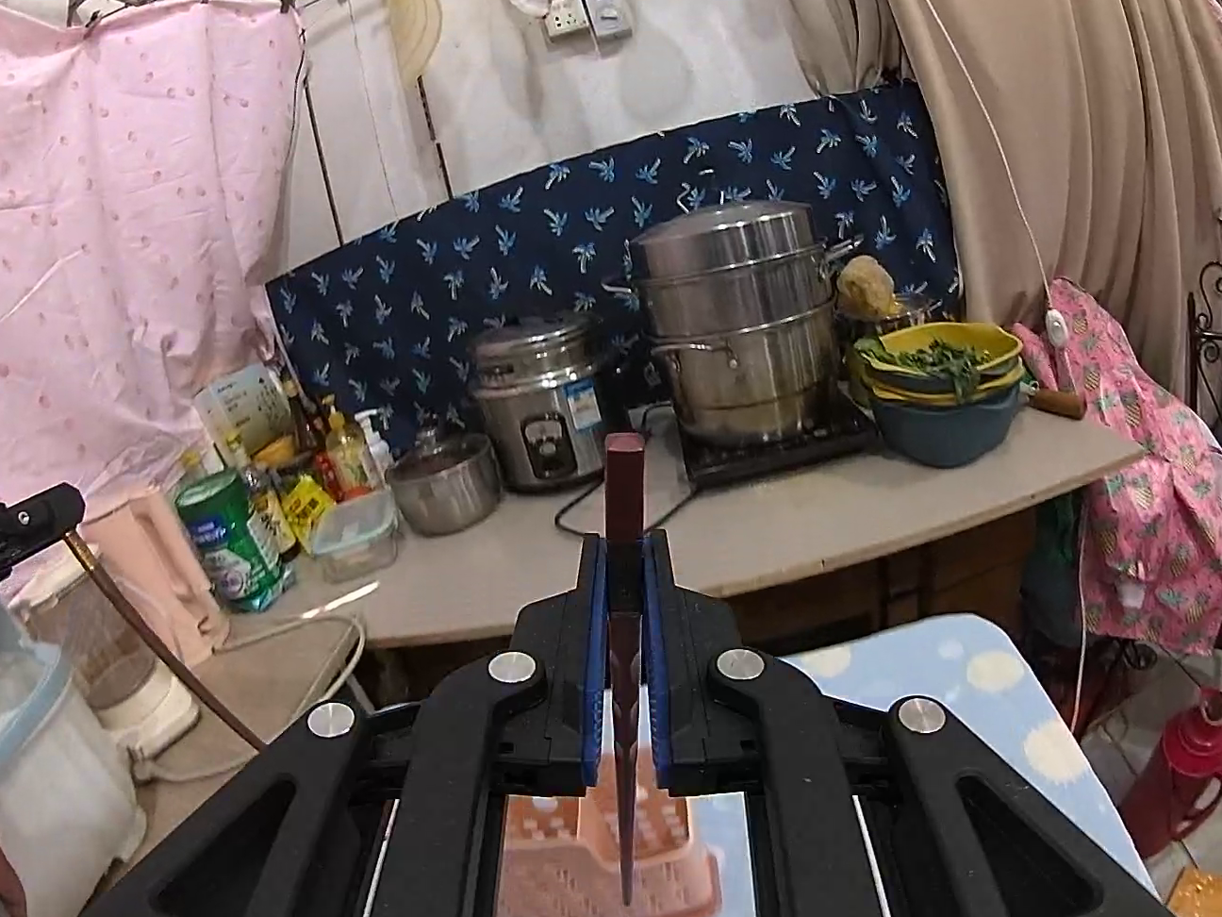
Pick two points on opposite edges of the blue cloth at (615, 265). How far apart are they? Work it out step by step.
Real size ≈ 50.3 cm
Endpoints: (583, 155), (654, 399)
Size in pixels = √((654 - 583)² + (399 - 155)²) = 254 px
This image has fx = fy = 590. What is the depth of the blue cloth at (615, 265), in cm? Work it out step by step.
Distance from the camera = focal length · real size / size in pixels = 590 · 50.3 / 254 = 116.8 cm
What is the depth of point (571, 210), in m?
1.055
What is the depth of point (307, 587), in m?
0.802
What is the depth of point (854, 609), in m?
0.764
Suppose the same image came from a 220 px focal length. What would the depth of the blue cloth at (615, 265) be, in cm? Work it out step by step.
Distance from the camera = focal length · real size / size in pixels = 220 · 50.3 / 254 = 43.6 cm
